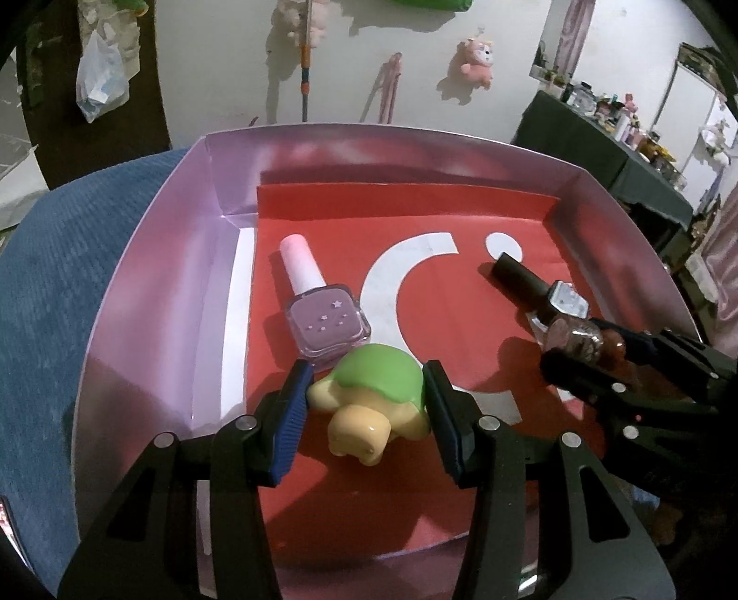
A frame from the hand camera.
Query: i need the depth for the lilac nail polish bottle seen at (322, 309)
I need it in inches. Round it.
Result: Roughly 5 in.
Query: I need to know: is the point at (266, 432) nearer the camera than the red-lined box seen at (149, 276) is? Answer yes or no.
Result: Yes.
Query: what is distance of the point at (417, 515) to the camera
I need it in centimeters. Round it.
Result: Roughly 10 cm from the viewpoint.
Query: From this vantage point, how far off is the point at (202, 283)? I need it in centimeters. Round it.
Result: Approximately 15 cm.
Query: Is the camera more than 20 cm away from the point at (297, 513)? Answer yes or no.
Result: No.
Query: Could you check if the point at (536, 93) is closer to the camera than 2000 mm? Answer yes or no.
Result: Yes.
